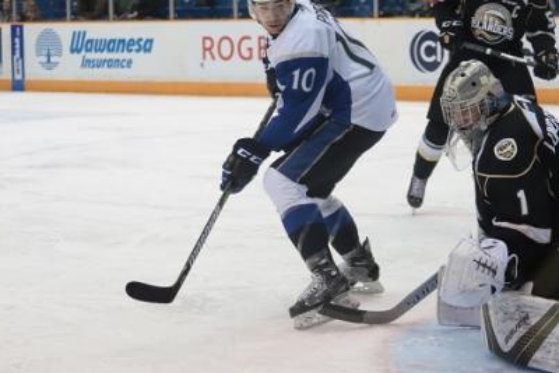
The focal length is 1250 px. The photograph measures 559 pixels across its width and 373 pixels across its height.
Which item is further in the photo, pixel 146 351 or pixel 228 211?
pixel 228 211

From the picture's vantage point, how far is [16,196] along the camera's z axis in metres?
6.57

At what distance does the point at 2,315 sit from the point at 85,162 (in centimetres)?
404

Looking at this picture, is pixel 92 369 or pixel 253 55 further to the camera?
pixel 253 55

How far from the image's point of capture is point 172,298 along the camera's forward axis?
155 inches

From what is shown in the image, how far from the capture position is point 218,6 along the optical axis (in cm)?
1329

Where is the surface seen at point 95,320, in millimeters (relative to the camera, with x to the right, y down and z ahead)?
(-563, 411, 3845)

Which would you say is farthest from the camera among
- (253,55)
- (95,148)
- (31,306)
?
(253,55)

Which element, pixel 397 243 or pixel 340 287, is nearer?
pixel 340 287

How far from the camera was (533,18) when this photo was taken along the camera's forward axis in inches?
223

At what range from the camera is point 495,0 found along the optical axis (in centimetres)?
558

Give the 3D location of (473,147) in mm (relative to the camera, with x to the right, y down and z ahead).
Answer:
(486, -98, 3112)

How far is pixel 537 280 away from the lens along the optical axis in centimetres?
316

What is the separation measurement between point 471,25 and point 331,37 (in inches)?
80.9

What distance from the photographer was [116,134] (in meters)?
9.60

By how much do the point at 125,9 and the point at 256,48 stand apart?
6.47 feet

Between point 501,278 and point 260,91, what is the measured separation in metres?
10.1

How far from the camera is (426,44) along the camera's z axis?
466 inches

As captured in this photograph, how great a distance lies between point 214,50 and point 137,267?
8.93m

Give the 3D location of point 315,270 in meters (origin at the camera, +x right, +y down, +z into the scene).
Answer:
(0.11, 0.25, 3.76)

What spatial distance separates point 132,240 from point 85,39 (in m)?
9.64

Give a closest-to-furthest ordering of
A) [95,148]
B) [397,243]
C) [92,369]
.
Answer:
[92,369] → [397,243] → [95,148]

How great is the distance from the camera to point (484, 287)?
9.50 ft
